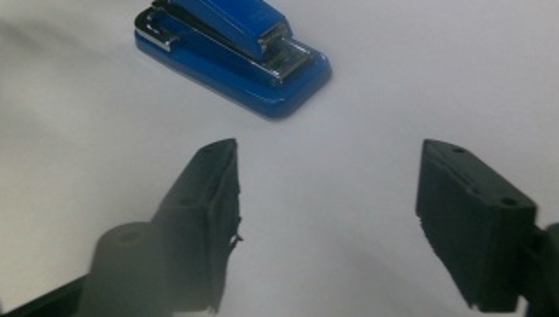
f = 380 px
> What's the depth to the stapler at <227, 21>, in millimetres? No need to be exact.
187 mm
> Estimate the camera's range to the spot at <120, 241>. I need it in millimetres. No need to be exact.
69 mm
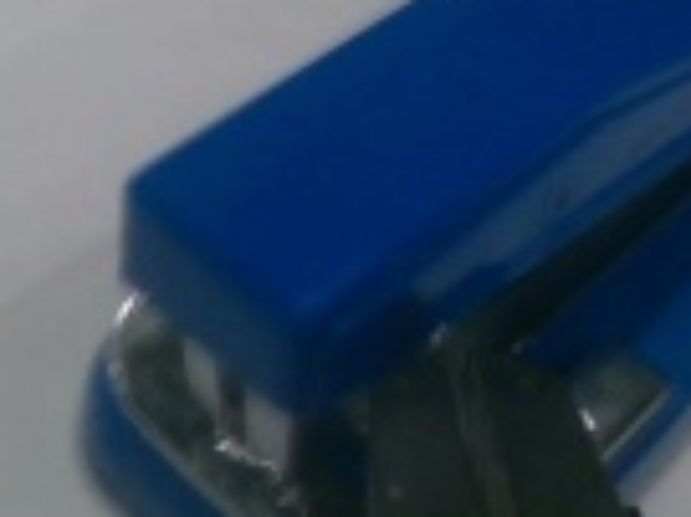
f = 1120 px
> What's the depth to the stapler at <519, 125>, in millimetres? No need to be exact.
109 mm
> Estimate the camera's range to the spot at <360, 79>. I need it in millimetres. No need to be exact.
98 mm
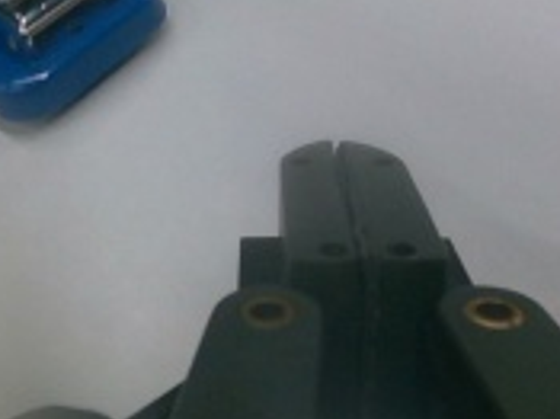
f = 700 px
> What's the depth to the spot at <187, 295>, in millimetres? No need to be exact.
136 mm
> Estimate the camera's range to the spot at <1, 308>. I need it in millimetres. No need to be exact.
135 mm
